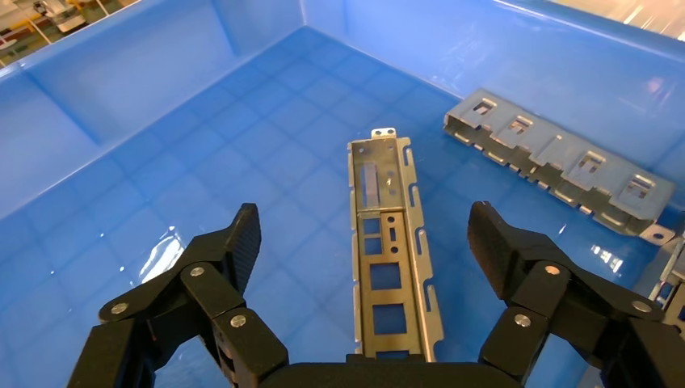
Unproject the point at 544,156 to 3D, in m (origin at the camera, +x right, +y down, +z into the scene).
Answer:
(0.108, -0.023, 0.188)

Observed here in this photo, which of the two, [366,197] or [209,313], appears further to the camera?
[366,197]

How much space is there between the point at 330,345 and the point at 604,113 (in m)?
0.183

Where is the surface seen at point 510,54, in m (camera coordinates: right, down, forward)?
(0.095, -0.082, 0.199)

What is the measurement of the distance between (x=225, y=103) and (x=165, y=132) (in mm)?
50

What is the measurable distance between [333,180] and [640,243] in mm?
165

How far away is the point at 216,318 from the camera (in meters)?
0.088

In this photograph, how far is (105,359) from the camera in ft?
0.252

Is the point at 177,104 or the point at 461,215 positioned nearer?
the point at 461,215

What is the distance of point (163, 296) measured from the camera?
102mm

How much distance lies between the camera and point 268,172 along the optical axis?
22.9cm

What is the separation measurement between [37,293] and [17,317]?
14mm

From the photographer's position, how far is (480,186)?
8.05 inches

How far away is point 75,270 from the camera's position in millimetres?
206

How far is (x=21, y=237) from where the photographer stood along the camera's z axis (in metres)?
0.224

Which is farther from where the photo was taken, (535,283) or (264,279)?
(264,279)

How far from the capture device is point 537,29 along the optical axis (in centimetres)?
18.1

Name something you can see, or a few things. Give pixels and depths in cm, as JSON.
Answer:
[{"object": "blue bin", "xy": [121, 81], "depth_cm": 23.9}]
